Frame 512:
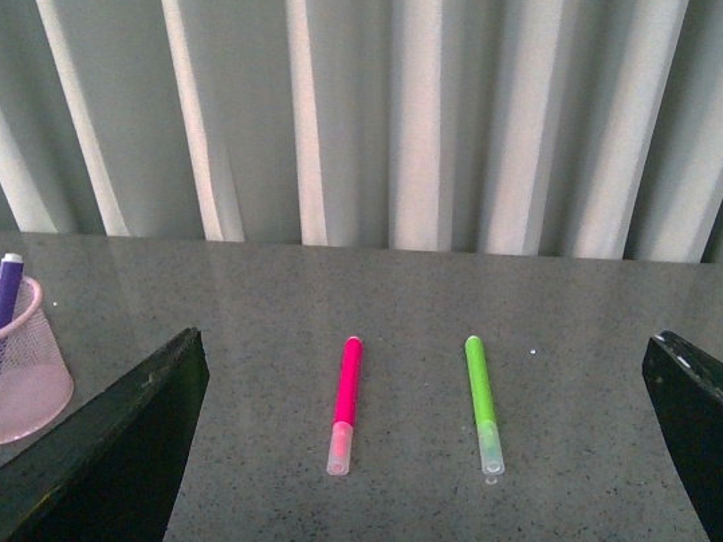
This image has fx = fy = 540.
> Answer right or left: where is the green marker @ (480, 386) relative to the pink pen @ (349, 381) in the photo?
right
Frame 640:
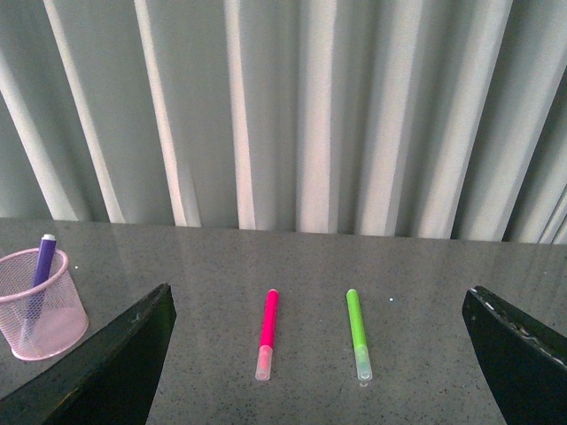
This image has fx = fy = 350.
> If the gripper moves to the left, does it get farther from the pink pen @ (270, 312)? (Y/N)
N.
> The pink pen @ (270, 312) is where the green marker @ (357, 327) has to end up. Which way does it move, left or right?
left
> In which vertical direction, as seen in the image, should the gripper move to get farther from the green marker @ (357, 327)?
up
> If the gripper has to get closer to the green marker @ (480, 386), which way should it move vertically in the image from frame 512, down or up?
down
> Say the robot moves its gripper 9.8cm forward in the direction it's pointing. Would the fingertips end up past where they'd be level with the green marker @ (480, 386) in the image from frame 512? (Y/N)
N.
